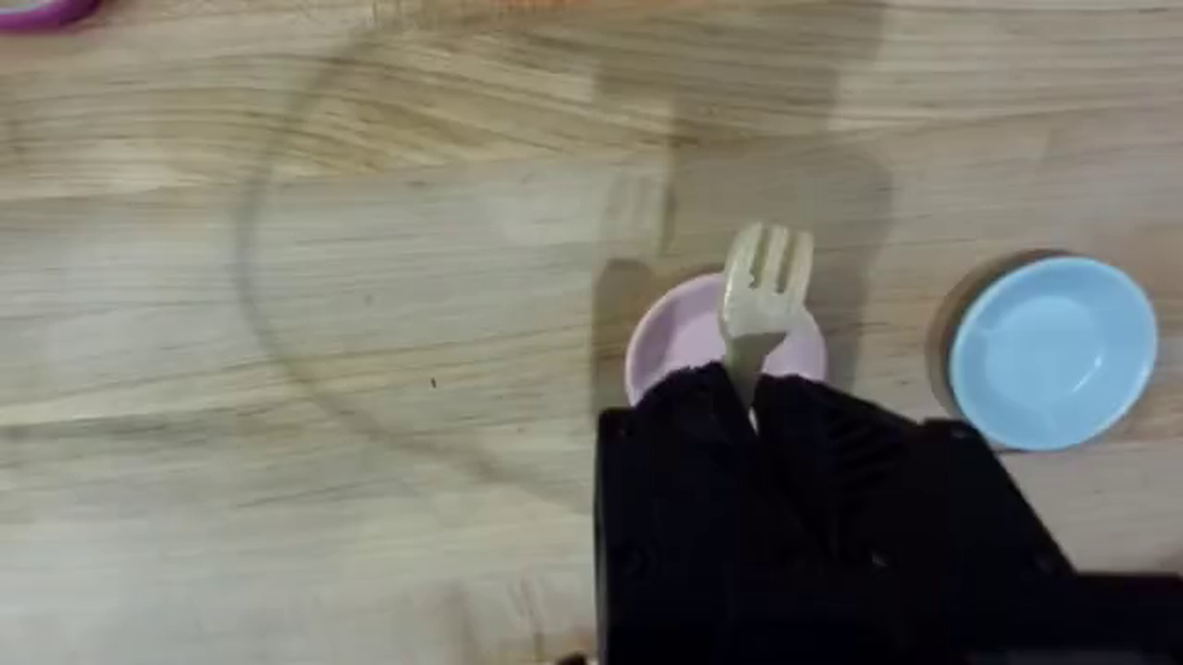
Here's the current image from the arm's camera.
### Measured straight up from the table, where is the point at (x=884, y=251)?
0.0 centimeters

